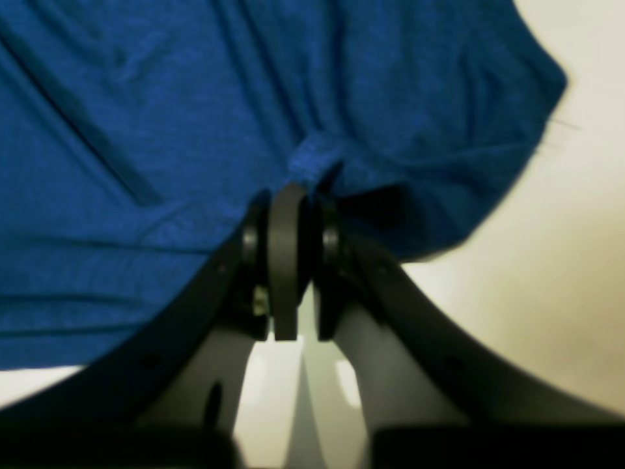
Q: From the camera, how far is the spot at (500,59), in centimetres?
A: 14.1cm
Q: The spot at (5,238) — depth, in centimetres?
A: 16.3cm
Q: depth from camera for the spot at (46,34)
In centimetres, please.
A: 16.9cm
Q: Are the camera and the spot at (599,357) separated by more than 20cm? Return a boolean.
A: false
